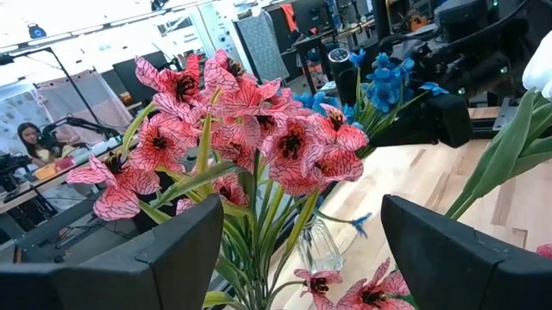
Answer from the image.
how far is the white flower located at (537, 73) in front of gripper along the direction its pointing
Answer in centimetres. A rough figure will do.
Estimated 11 centimetres.
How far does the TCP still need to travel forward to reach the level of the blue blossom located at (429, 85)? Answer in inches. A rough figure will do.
About 10 inches along the axis.
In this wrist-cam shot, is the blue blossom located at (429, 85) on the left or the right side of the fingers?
Going by the photo, right.
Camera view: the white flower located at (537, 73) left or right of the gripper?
Right, as far as I can tell.
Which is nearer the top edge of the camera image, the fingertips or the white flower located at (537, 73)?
The white flower located at (537, 73) is closer to the top edge than the fingertips.
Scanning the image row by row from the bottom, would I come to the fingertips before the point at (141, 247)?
No.
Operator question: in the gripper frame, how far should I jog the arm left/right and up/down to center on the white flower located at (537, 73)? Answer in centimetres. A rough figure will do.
Move 17 centimetres right and 4 centimetres up.
